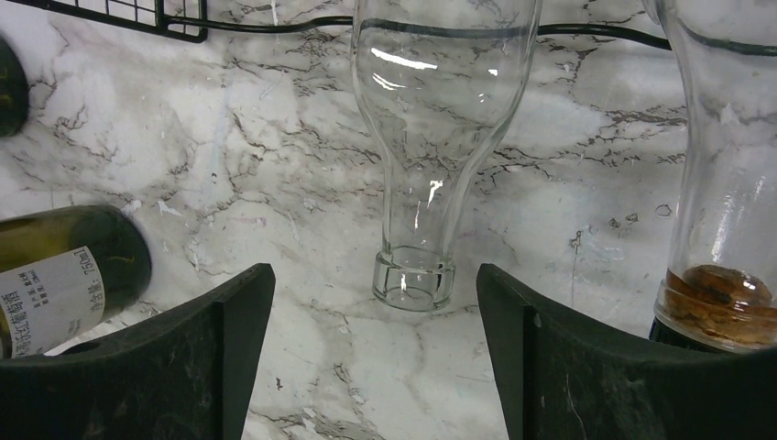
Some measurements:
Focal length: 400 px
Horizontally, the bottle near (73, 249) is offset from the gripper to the left.
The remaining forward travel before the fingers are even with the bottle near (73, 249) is 0.043 metres.
